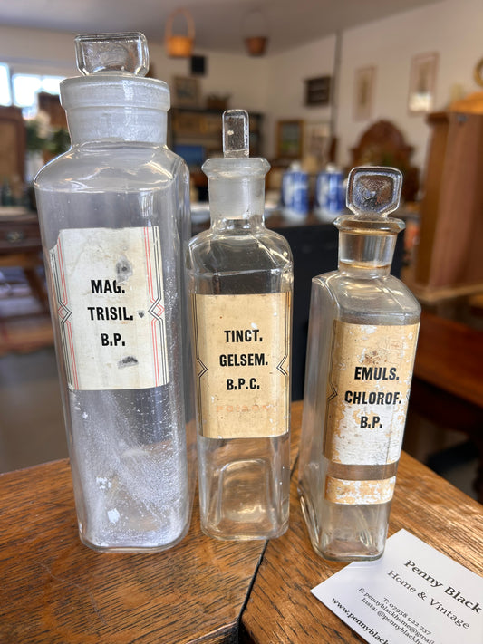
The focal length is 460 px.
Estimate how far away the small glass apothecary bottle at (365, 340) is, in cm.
32.5
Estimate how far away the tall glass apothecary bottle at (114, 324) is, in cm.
31.8
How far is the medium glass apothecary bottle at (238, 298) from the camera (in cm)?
33.2
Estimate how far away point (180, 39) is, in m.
2.969
